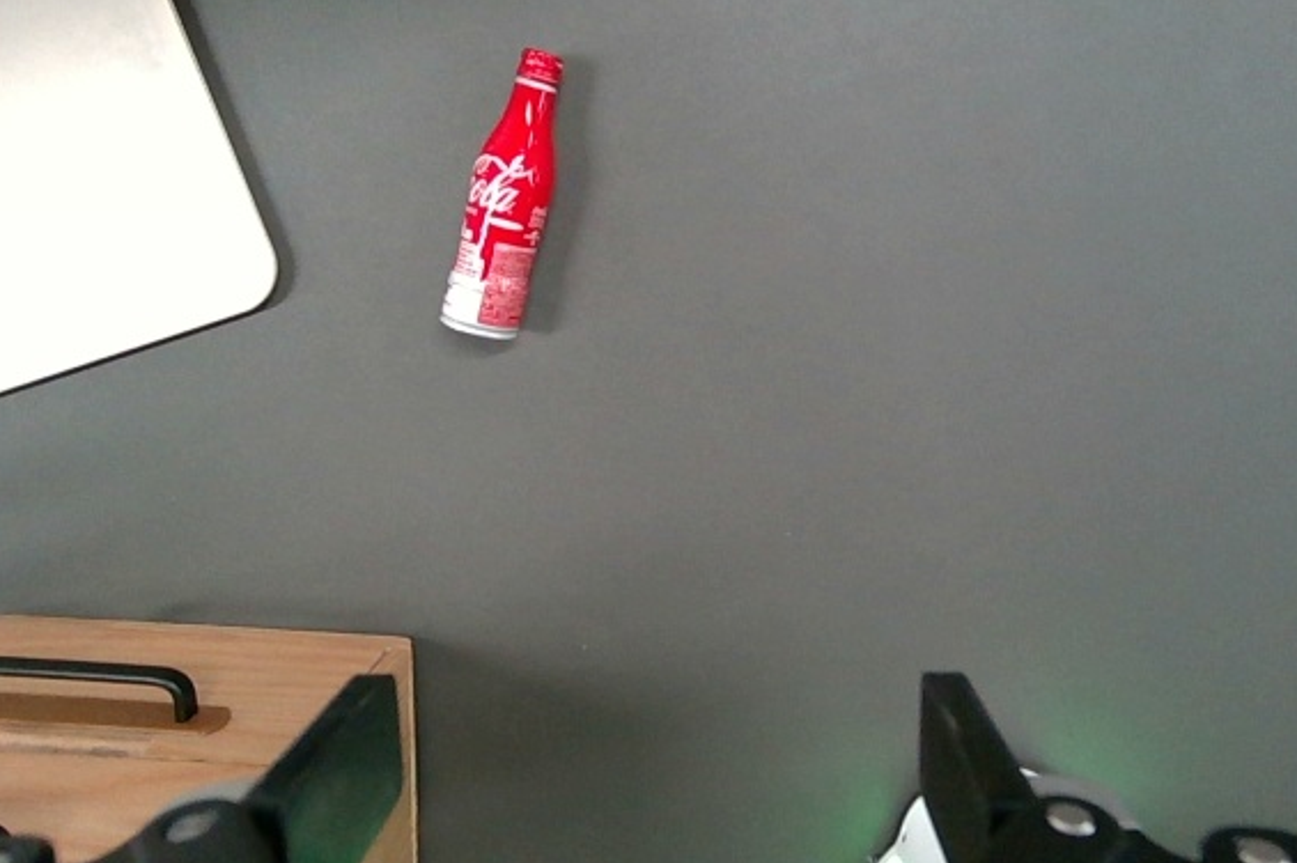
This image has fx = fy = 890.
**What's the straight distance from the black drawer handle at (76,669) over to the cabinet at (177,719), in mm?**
roughly 75 mm

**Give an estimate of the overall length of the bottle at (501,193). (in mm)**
roughly 194 mm

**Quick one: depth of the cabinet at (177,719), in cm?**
roughly 55.2 cm

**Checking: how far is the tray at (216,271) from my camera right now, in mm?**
roughly 629 mm

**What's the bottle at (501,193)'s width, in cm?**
roughly 5.2 cm

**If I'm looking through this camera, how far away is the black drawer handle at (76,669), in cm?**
roughly 55.9 cm

